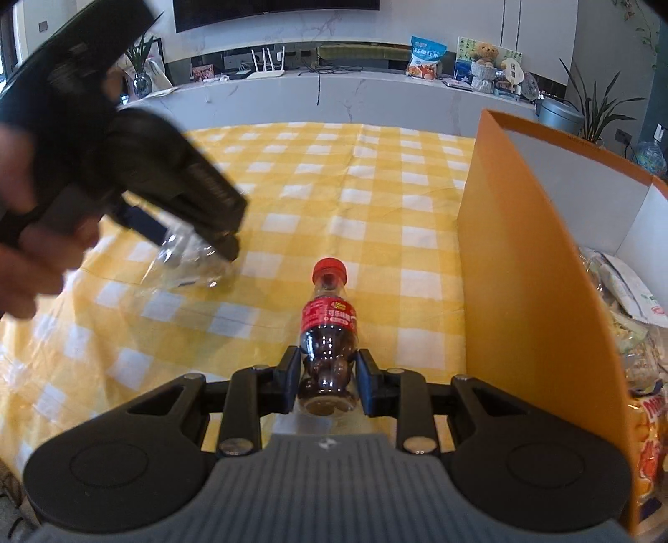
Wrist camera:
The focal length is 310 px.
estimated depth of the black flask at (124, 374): not in the image
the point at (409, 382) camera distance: 0.087 m
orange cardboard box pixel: (522, 267)
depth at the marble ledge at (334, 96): 1.386 m
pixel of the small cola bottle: (330, 334)
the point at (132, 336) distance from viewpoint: 0.191 m
